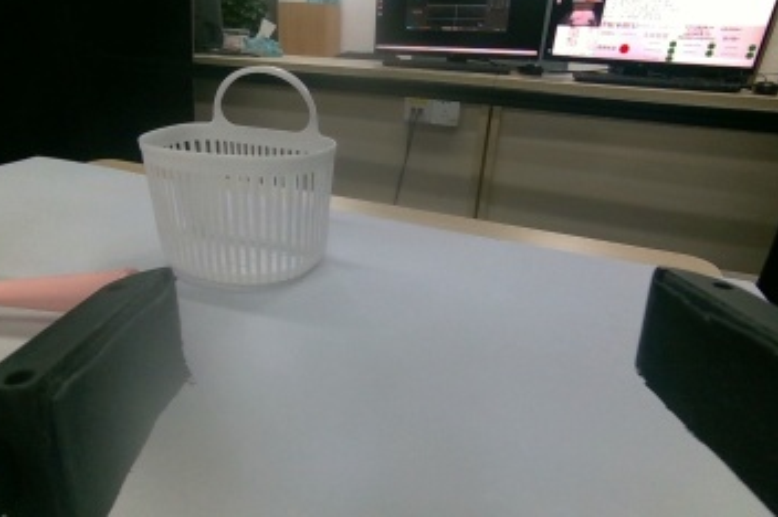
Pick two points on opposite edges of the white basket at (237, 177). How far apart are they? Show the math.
True size: about 12.7 cm
Edge pixels: (153, 198), (332, 160)
Size in the image = sqrt((332 - 153)^2 + (198 - 160)^2) = 183 px
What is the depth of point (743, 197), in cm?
130.5
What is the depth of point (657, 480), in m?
0.201
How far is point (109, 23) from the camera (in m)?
1.158
